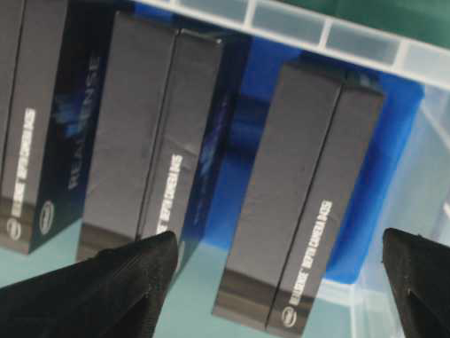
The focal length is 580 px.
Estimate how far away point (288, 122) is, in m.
0.282
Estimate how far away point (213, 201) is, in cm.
39.9
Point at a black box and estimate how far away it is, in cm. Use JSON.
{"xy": [306, 95], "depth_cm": 27.7}
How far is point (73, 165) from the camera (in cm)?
35.1
